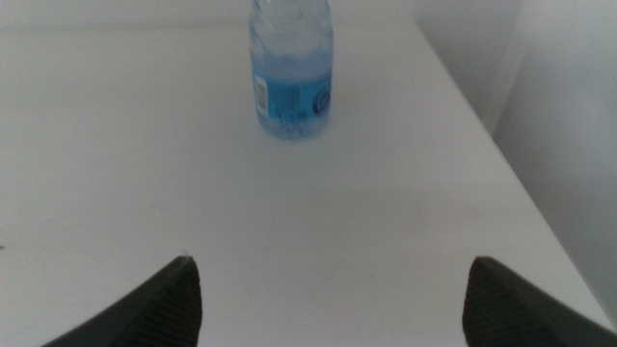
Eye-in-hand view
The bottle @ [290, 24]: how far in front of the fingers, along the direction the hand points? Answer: 22.7 cm
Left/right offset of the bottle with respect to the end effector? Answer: 2.0 cm to the left
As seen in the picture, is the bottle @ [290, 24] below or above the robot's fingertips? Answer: above
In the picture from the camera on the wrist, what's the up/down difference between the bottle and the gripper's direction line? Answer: 6.2 cm up
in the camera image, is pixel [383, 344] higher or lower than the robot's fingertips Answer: lower
